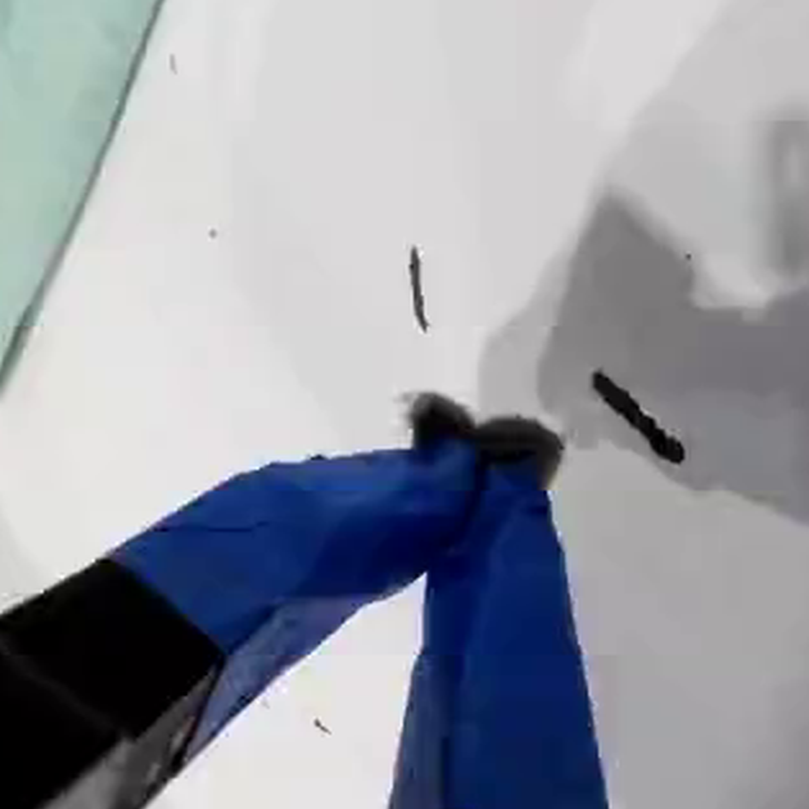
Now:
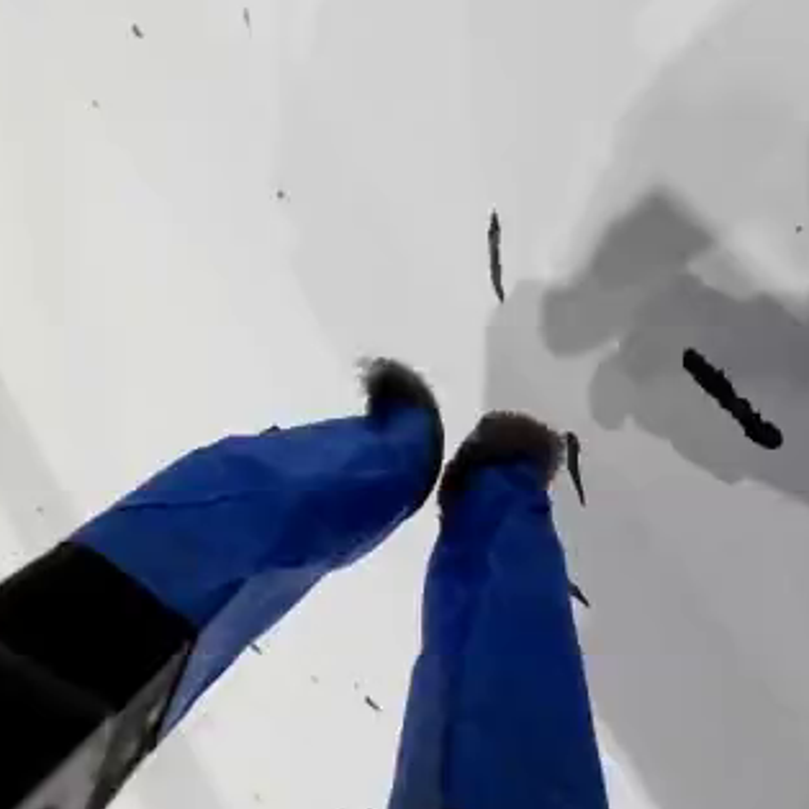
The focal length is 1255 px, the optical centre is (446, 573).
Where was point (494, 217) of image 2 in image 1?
[414, 251]
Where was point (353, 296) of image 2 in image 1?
[285, 330]
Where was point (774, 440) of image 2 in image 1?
[678, 454]
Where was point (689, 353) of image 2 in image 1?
[597, 375]
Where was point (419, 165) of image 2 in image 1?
[342, 203]
